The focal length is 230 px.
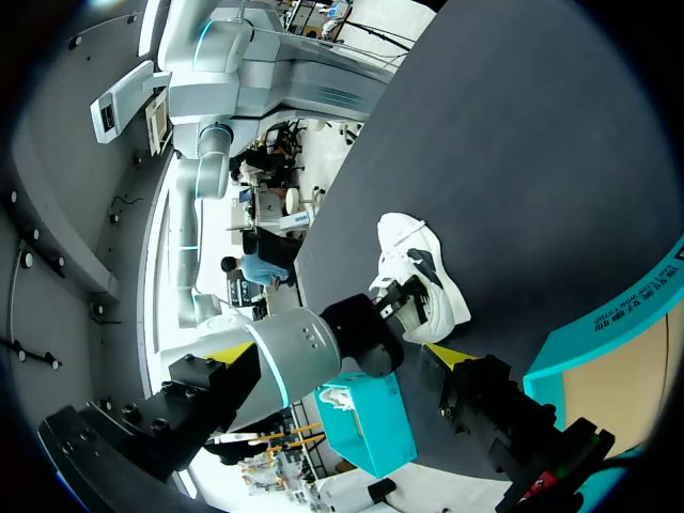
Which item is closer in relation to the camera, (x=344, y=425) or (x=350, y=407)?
(x=350, y=407)

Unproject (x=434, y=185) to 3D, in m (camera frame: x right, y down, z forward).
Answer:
(0.187, -0.152, 0.402)

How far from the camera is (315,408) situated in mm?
2839

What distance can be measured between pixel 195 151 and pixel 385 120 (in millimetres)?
690

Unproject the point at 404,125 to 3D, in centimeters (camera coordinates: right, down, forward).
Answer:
(15.2, -32.0, 44.5)

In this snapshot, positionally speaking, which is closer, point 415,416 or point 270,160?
point 415,416

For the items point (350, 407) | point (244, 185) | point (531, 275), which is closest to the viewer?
point (531, 275)

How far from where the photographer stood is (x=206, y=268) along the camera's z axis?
3178mm

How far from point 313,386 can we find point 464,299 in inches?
11.84

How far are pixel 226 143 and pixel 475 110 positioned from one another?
71.0 cm

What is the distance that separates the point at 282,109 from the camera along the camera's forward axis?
2.409ft

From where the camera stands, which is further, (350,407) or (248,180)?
(248,180)

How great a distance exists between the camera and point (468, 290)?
35.1 cm

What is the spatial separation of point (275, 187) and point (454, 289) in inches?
149.17

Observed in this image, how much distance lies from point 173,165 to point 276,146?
2202 millimetres

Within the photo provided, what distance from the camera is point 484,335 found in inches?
12.51

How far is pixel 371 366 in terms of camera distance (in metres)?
0.276

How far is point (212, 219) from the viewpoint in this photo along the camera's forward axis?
140.24 inches

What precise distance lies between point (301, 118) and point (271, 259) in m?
1.627

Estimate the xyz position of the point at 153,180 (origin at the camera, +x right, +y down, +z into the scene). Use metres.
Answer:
(-3.297, -1.449, 2.771)

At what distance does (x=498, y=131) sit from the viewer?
0.255 m

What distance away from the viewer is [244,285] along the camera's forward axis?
10.462 feet

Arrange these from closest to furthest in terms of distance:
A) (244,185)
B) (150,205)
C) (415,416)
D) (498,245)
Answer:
(498,245), (415,416), (150,205), (244,185)
